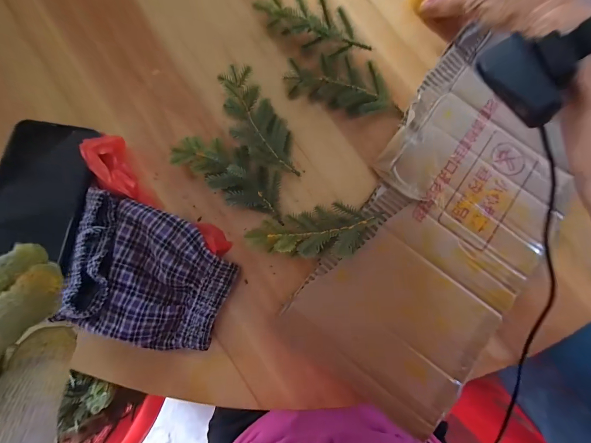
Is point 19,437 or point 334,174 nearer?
point 19,437

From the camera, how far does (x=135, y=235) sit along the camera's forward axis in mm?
243

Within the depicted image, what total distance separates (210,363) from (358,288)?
0.155 metres

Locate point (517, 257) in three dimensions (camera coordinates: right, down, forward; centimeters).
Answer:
(21.6, 3.5, 26.1)

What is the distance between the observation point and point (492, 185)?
10.84 inches

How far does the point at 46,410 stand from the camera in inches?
5.83

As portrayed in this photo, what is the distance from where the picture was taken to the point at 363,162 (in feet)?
0.908

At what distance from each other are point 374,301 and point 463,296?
0.083m

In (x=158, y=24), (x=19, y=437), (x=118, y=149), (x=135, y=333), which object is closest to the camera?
(x=19, y=437)

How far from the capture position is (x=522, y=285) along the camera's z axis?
0.849ft

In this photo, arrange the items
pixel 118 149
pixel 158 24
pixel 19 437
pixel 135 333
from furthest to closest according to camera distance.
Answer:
pixel 158 24 → pixel 118 149 → pixel 135 333 → pixel 19 437

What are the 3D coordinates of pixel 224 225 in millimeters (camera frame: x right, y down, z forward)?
(-72, 4, 269)

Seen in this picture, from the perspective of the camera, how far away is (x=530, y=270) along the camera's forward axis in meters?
0.259

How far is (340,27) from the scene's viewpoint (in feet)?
0.917

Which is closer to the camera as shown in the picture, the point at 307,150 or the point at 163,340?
the point at 163,340

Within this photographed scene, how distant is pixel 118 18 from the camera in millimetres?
298

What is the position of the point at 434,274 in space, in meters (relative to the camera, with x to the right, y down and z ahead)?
(0.133, 0.051, 0.259)

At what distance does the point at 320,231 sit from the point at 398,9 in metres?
0.277

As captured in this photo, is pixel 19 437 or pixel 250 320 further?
pixel 250 320

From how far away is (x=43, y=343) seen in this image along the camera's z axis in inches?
5.73

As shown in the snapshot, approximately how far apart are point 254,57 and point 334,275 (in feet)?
0.818

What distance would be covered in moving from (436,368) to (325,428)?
0.162 meters

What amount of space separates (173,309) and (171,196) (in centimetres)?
10.9
